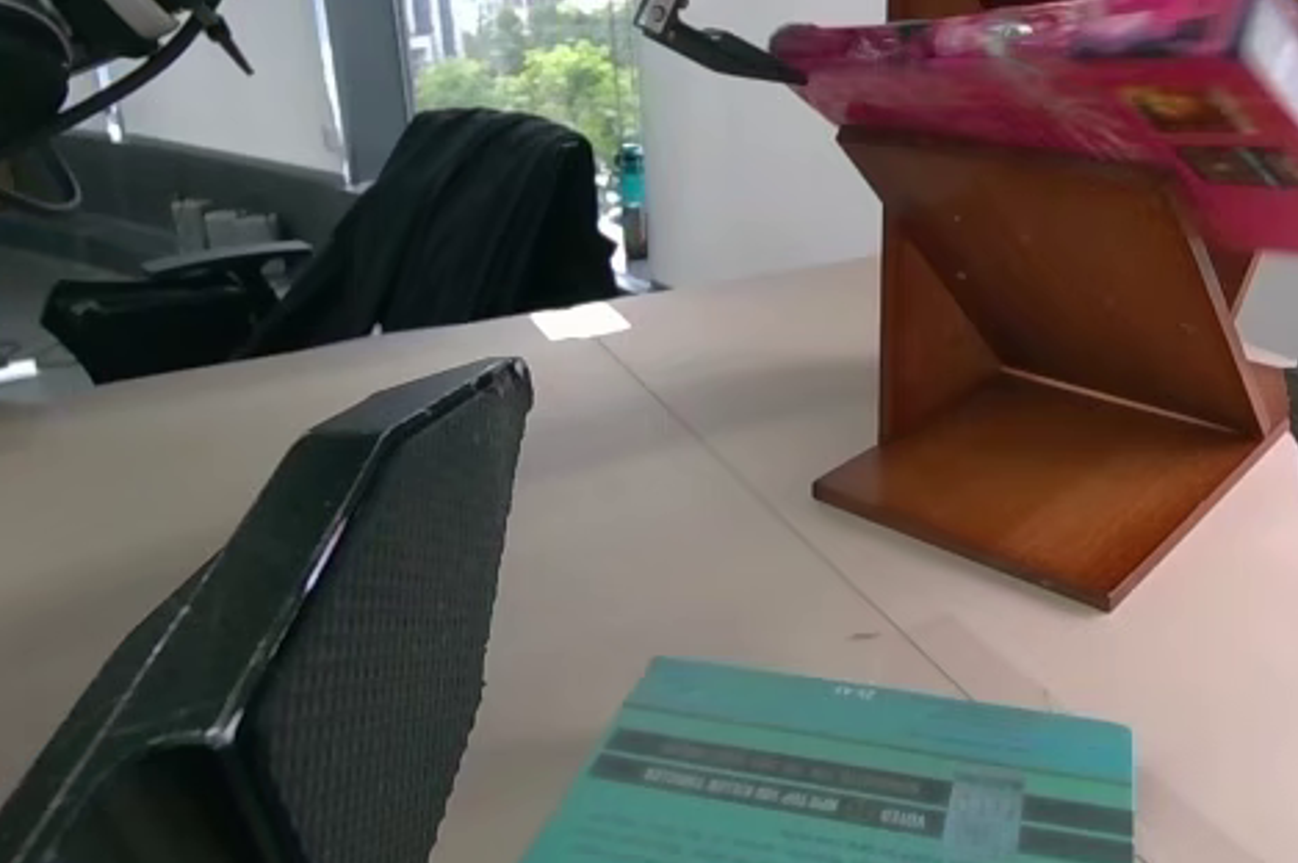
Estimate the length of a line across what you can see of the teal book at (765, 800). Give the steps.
Actual size ≈ 15.7 cm
Edge pixels: (565, 800), (1133, 800)
Size in the image = 1133 − 565 = 568 px
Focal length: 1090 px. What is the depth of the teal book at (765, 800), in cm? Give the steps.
Distance = focal length × actual size ÷ size in the image = 1090 × 15.7 ÷ 568 = 30.1 cm
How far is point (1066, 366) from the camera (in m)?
0.57
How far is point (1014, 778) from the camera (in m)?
0.30
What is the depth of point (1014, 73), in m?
0.36
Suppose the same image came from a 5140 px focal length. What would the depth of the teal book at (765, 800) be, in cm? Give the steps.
Distance = focal length × actual size ÷ size in the image = 5140 × 15.7 ÷ 568 = 142.1 cm
